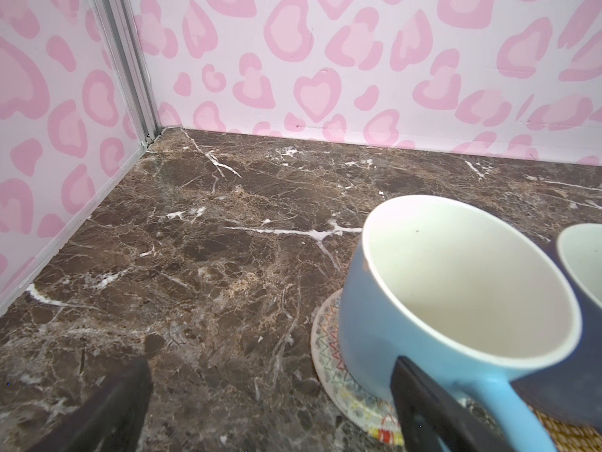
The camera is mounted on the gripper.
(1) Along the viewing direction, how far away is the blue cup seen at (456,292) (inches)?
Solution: 6.3 inches.
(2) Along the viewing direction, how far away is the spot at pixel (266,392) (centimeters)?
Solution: 17.1 centimeters.
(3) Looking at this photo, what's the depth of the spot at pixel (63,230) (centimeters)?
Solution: 29.4 centimeters.
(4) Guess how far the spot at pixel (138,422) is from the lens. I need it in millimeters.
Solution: 78 millimeters.
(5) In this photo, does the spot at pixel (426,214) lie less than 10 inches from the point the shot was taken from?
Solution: Yes.
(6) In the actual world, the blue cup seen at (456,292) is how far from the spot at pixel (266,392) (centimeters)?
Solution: 13.4 centimeters.
